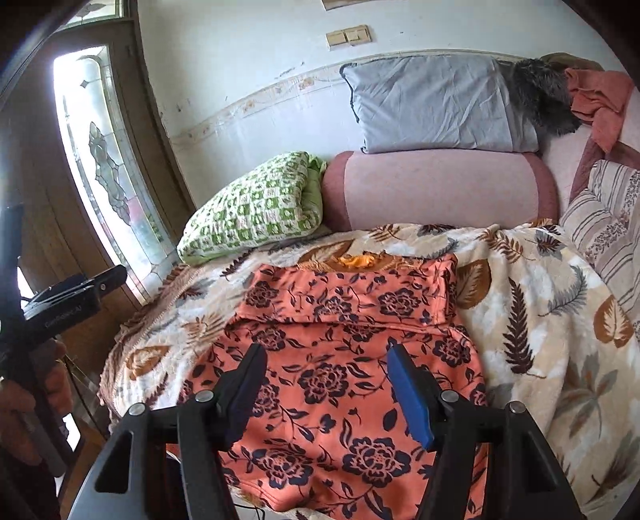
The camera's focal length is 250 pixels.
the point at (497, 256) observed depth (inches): 18
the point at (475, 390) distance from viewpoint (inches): 10
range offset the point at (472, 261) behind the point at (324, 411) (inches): 7
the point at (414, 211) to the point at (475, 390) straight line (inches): 22
